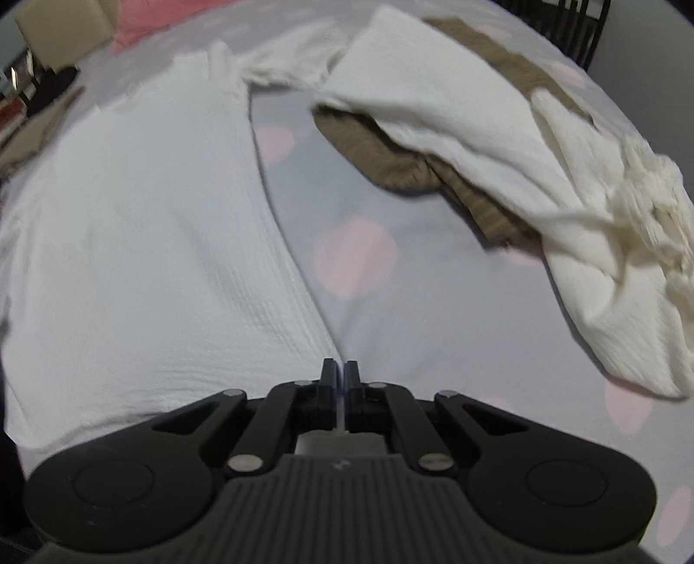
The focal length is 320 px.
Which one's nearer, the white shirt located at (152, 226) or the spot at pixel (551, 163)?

the spot at pixel (551, 163)

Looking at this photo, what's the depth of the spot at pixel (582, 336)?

0.209 m

